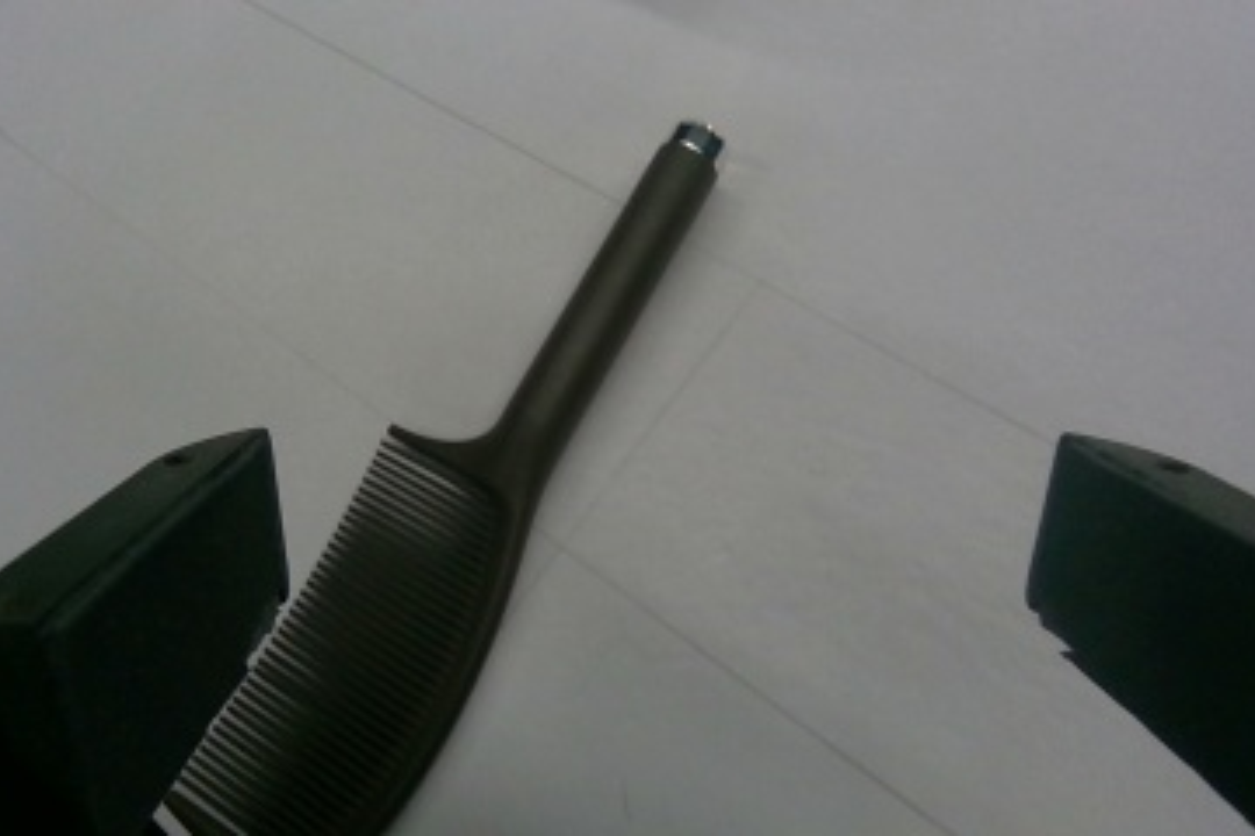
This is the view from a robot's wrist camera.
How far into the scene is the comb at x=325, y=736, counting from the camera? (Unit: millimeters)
~180 mm.

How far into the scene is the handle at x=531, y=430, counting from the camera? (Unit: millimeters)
~192 mm.

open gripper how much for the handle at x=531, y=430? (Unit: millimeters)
~17 mm.

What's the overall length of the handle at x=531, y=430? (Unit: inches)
~4.4 in.

